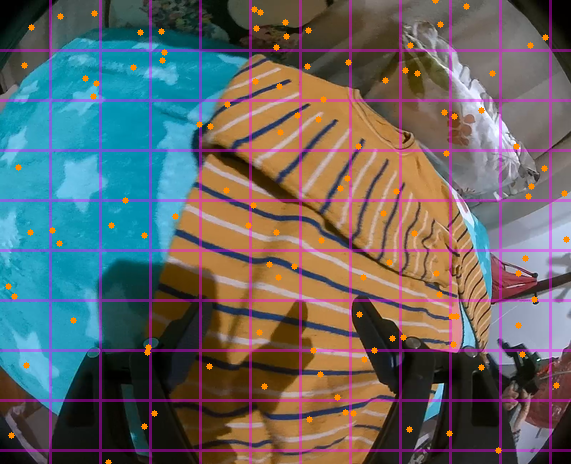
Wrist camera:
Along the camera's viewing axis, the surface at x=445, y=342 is 23.5 centimetres out.
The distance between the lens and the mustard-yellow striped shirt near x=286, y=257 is 16.1 centimetres.
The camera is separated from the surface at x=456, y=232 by 31.6 centimetres.
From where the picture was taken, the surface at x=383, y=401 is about 14.6 centimetres away.
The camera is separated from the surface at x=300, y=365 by 15.1 centimetres.
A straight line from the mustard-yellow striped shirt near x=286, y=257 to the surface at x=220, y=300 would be 5.7 centimetres long.
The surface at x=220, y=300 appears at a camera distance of 14.5 centimetres.
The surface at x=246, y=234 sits 16.6 centimetres from the camera.
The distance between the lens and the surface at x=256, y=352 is 13.9 centimetres.
